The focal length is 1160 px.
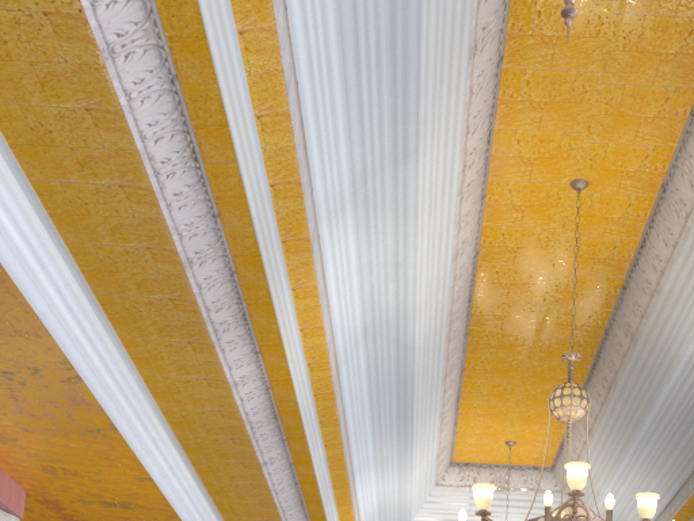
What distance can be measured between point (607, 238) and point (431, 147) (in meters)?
1.78

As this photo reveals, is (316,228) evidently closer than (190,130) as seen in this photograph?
No

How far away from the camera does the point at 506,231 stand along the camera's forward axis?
6.89 m

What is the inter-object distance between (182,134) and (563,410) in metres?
2.44

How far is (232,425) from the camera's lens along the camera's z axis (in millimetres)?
6630

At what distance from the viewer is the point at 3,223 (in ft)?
12.2

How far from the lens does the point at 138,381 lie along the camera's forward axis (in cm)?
615

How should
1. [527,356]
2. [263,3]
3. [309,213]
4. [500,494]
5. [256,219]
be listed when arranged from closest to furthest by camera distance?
[263,3], [256,219], [309,213], [527,356], [500,494]

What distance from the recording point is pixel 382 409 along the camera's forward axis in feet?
26.3

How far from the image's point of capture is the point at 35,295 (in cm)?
406

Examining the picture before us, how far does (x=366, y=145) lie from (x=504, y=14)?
0.75m

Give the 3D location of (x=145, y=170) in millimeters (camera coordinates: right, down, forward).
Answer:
(-696, -287, 4393)

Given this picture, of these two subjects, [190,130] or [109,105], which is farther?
[190,130]

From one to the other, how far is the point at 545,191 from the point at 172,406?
7.42 ft

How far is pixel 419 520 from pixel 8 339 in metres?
6.77

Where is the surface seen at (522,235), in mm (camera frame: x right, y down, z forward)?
(982, -128, 6917)

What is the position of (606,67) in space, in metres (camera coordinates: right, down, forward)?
(1.13, -0.79, 5.63)

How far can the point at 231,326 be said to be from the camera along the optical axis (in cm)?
560

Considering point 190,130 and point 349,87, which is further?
point 349,87

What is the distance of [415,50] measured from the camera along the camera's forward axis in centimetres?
482

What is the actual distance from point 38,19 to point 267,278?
5.77 feet

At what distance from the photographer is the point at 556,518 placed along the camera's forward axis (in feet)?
17.3

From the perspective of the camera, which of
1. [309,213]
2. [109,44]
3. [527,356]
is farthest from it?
[527,356]
